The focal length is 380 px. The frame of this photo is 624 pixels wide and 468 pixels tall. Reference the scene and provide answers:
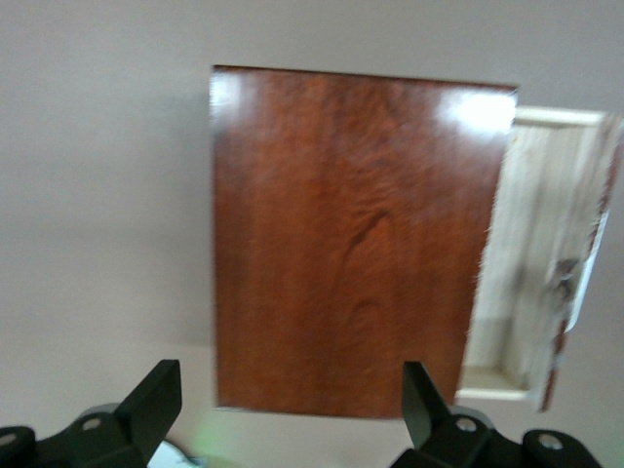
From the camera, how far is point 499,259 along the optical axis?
1.514 ft

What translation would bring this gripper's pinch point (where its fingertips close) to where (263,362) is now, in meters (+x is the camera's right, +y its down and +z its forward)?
(-0.043, 0.066, 0.226)

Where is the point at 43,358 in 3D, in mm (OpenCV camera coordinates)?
(-465, 206, 641)

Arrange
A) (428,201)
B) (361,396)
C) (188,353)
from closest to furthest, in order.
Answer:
(428,201) < (361,396) < (188,353)

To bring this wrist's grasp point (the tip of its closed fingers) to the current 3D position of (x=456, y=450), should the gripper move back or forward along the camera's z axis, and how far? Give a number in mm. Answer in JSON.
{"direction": "back", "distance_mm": 71}

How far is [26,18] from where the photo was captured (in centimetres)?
49.9

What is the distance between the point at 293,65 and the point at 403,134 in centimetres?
25.4

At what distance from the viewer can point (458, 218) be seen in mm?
344

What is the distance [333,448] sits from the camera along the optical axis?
2.240ft

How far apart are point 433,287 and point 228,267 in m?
0.197

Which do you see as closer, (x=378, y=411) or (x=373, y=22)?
(x=378, y=411)

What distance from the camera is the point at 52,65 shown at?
514 millimetres

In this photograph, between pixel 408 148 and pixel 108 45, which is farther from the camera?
pixel 108 45

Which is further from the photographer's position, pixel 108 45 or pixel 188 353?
pixel 188 353

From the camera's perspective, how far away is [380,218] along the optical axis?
0.346m

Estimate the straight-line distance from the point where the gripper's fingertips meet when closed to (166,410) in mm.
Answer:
52

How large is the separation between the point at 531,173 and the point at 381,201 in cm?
21.0

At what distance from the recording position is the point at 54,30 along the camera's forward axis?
0.502 meters

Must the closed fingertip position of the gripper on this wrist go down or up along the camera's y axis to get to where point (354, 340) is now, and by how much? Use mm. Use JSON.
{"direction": "down", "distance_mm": 41}

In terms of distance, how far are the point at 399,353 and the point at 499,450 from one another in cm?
29.1

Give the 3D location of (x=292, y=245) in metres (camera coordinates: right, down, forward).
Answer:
(-0.021, 0.007, 0.355)

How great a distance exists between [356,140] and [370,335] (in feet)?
0.624

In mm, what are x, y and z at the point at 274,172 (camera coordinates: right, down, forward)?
(-36, -59, 337)

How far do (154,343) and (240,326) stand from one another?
32.8 cm

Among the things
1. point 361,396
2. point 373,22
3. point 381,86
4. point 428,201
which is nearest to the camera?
point 381,86

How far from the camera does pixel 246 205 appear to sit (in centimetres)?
34.5

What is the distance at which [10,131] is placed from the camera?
21.21 inches
